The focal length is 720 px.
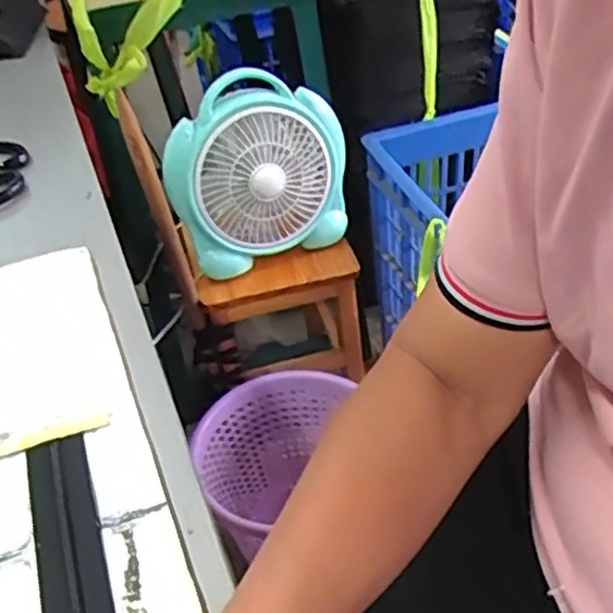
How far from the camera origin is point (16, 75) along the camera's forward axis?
0.883 m

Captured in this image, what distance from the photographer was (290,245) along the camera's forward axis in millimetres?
1005

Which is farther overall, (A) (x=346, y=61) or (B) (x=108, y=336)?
(A) (x=346, y=61)

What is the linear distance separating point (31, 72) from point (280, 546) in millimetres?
771

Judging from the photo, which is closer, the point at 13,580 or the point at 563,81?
the point at 563,81

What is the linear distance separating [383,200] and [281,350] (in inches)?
18.09

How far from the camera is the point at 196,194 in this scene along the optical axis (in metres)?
0.938

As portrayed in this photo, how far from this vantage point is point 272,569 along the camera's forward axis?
0.282 metres

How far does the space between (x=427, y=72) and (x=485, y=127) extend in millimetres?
140

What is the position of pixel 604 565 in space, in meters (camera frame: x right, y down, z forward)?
(0.144, 0.125, 0.330)

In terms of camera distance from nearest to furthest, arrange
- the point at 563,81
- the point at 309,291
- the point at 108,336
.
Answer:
the point at 563,81
the point at 108,336
the point at 309,291

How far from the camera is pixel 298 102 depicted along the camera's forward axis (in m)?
0.935

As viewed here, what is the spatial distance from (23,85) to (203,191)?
9.53 inches

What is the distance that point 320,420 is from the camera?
109.5cm

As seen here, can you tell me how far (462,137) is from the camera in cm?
120.5

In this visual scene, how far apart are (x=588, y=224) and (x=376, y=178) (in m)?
0.895

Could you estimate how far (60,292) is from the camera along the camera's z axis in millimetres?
558

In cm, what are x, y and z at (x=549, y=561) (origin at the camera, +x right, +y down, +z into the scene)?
(13.1, 13.8, 37.2)

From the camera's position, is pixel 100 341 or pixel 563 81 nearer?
pixel 563 81

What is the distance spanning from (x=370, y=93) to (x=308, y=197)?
0.372 metres

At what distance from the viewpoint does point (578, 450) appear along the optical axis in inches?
14.22

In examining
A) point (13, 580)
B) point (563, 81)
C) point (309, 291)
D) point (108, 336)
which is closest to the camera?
point (563, 81)

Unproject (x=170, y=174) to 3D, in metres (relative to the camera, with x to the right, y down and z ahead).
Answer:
(-0.174, -0.168, 0.947)
